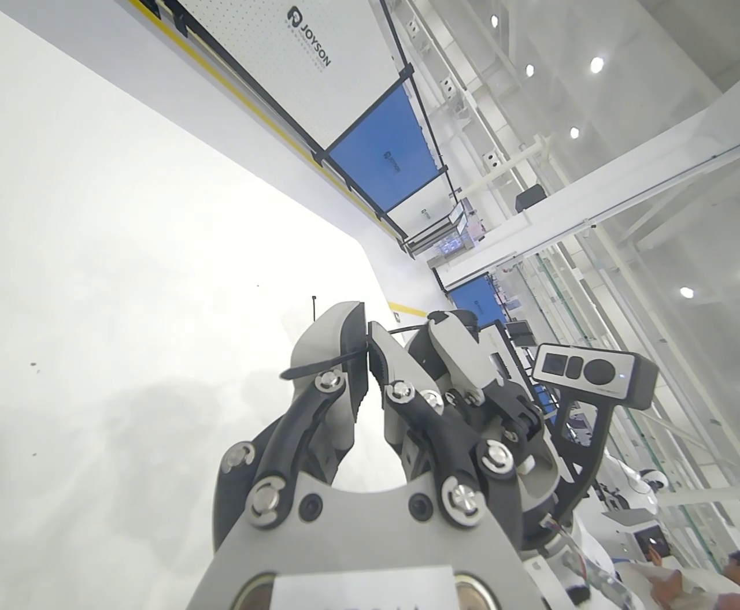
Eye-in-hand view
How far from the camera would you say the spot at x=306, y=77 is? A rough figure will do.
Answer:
72 inches or so.
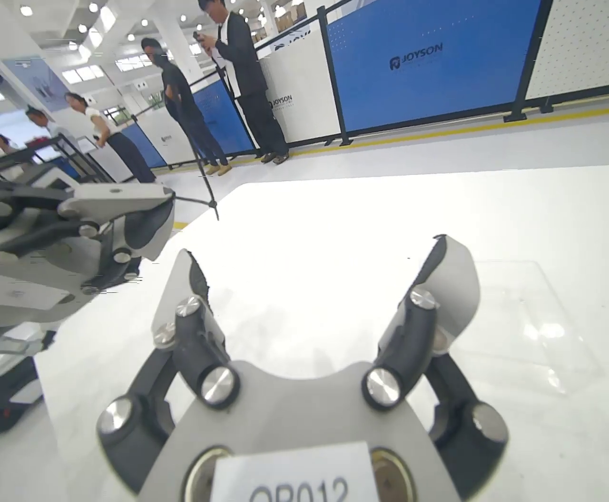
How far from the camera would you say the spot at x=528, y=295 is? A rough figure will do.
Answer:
8 inches or so.
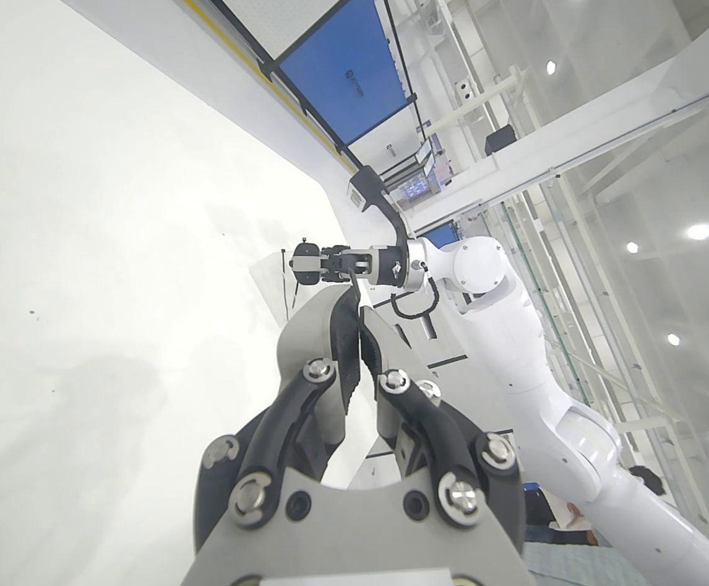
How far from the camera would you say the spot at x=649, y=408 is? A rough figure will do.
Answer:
138 inches or so.
